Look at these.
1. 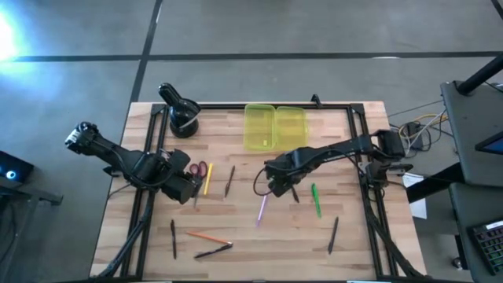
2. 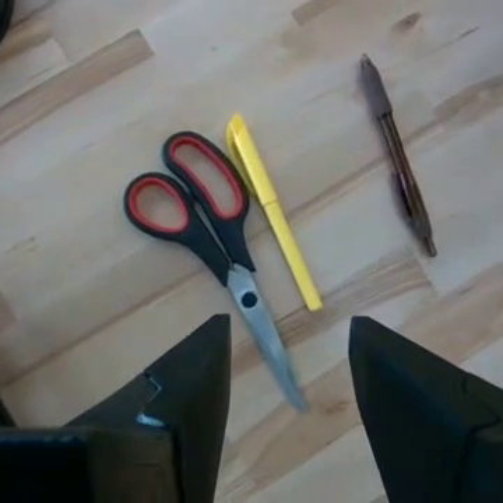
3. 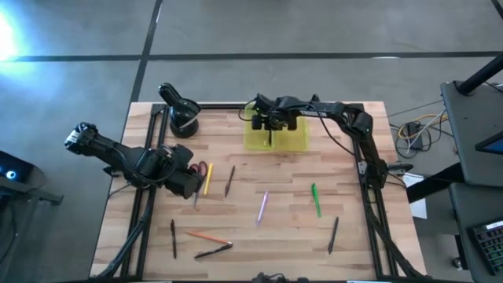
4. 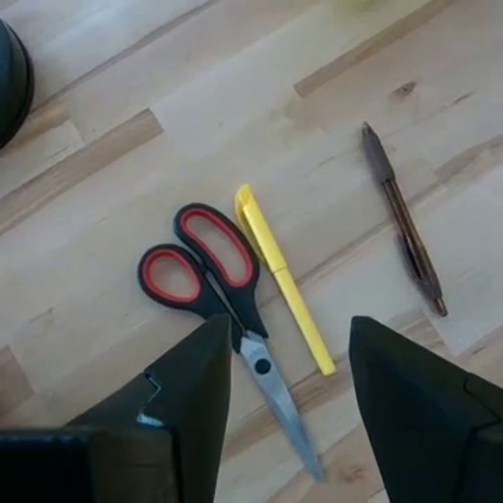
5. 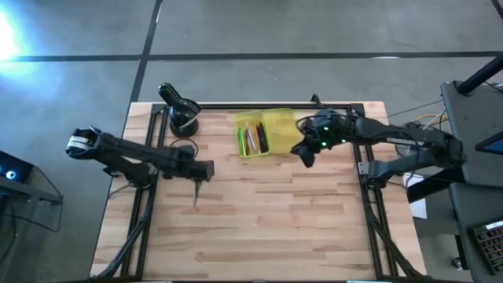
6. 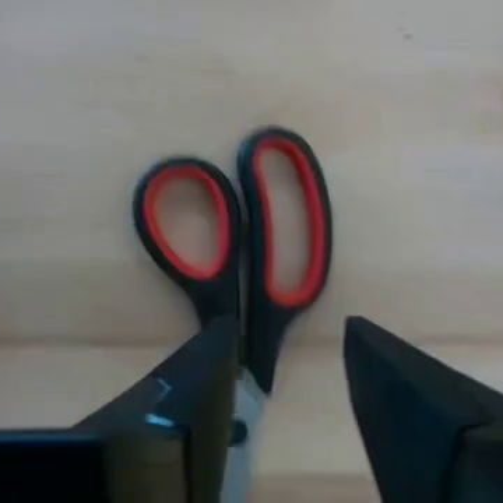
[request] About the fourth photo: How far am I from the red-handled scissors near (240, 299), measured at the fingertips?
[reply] 0.188 m
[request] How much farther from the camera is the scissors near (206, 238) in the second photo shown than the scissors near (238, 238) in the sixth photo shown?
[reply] 0.120 m
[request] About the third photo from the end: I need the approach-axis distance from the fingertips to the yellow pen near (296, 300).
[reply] 0.173 m
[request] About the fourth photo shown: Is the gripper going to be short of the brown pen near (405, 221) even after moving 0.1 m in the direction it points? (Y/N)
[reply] Y
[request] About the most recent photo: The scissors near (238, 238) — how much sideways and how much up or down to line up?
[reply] left 0.015 m, up 0.004 m
